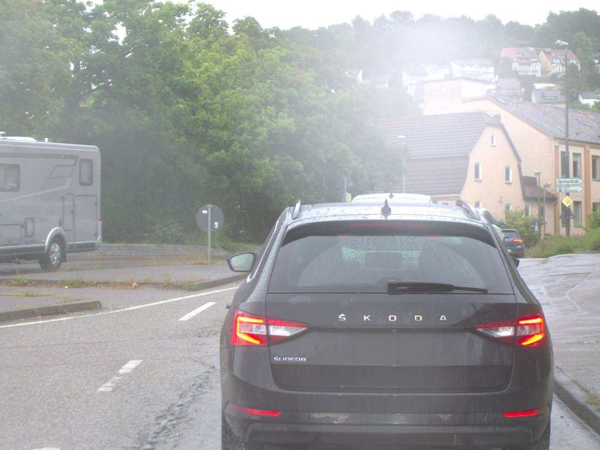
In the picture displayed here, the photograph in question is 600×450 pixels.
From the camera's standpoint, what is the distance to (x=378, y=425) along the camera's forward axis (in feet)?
22.0

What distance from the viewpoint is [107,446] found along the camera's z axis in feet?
29.2

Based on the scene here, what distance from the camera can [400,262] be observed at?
676 centimetres

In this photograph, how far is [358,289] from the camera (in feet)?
22.4

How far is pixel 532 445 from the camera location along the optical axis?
22.2ft

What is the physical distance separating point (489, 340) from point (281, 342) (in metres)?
0.97

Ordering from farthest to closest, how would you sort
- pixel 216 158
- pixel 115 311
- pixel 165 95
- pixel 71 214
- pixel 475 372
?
pixel 216 158
pixel 165 95
pixel 71 214
pixel 115 311
pixel 475 372

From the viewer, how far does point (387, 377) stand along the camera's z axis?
6.71 m

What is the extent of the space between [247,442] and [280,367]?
1.26 ft

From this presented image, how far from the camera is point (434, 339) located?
6.73 meters

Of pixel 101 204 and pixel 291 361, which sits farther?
pixel 101 204

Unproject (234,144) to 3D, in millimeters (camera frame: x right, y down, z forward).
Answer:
(-2139, -2610, 47533)

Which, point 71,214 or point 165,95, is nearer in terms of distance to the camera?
point 71,214

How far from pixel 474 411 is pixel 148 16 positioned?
35477mm

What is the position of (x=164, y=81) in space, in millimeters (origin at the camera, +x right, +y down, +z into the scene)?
(-4169, -4391, 44967)

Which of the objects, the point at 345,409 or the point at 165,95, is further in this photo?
the point at 165,95

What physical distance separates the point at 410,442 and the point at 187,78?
36.9 metres

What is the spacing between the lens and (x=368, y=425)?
676 cm

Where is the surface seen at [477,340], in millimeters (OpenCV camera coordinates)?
(803, 519, 6600)

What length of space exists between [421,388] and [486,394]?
303 millimetres

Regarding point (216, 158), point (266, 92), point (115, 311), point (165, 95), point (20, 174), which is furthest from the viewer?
point (266, 92)

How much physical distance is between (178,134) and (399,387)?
38996 millimetres

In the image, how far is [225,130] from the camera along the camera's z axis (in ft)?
154
